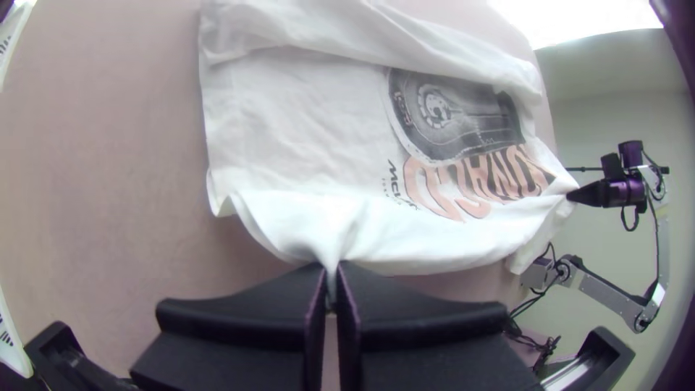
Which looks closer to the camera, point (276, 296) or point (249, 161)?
point (276, 296)

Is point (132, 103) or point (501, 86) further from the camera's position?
point (501, 86)

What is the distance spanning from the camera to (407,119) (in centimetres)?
26.0

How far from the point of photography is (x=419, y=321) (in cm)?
3.8

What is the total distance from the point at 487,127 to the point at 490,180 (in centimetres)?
8.7

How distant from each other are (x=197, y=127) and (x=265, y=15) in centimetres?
11.1

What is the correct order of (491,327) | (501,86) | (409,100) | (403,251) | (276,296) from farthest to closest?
(501,86)
(409,100)
(403,251)
(276,296)
(491,327)

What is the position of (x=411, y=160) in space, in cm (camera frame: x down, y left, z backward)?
(-4.4, -8.9, -26.3)

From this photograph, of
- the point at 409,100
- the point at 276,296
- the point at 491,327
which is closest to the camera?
the point at 491,327

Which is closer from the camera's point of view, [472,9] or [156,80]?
[156,80]

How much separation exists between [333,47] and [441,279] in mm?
300

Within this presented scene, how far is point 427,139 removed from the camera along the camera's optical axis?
272mm

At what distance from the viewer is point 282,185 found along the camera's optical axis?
0.206m

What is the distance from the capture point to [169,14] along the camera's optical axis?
6.10 inches

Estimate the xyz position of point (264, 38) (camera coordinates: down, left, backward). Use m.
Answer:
(-0.143, 0.058, -0.183)

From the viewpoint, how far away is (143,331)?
6.19 inches

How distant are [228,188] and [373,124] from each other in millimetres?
152

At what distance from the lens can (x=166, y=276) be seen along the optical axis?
0.558 ft

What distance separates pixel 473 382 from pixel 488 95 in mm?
437

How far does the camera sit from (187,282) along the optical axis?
0.177 m

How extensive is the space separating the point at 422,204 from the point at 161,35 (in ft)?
1.065

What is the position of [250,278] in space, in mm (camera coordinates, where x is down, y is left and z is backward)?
(67, 68, -199)

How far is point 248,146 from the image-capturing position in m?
0.193
